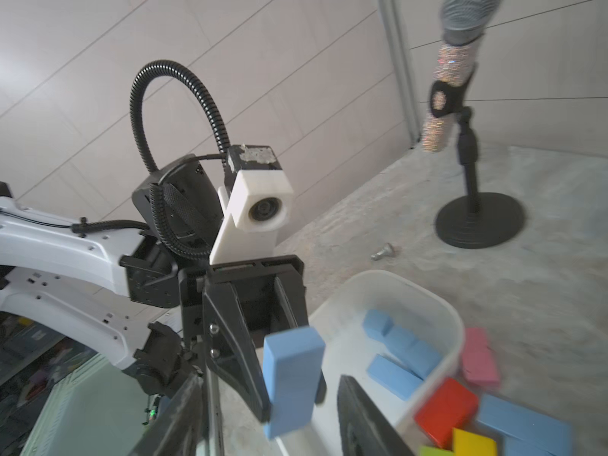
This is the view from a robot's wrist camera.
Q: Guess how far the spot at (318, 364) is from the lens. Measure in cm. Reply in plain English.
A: The spot at (318, 364) is at a depth of 12.9 centimeters.
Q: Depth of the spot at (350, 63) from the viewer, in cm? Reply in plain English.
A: The picture puts the spot at (350, 63) at a depth of 65.7 centimeters.
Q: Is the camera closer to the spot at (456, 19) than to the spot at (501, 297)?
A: yes
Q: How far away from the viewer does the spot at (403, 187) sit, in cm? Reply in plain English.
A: The z-distance from the camera to the spot at (403, 187) is 64.0 centimeters.
